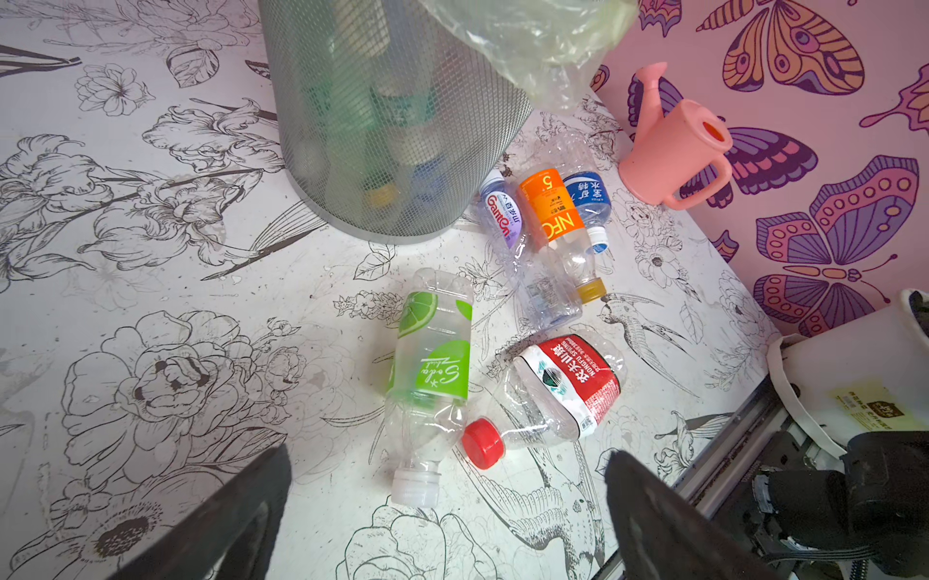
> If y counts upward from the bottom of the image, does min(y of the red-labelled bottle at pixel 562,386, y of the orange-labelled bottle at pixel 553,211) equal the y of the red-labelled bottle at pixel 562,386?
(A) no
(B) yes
(B) yes
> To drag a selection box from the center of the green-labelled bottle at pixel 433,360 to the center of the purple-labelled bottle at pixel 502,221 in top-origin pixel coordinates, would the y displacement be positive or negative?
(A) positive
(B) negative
(B) negative
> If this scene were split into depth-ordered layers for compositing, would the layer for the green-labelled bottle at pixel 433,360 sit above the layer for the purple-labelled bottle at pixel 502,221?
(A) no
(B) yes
(B) yes
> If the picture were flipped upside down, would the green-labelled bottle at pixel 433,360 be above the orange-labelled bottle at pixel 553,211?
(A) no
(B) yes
(B) yes
